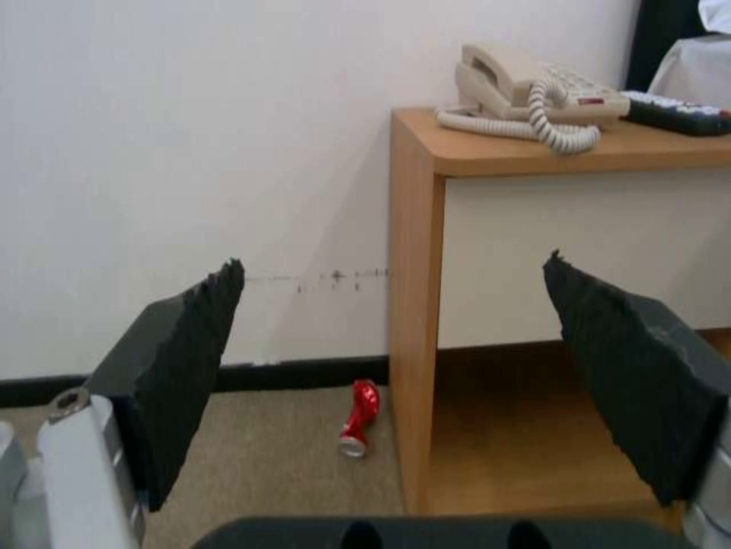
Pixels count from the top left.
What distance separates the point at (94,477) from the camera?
approximately 59 mm

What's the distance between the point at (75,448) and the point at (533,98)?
approximately 389 mm

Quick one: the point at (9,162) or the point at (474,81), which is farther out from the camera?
the point at (9,162)

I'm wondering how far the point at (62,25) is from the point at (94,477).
approximately 754 mm

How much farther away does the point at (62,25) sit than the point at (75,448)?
approximately 521 mm

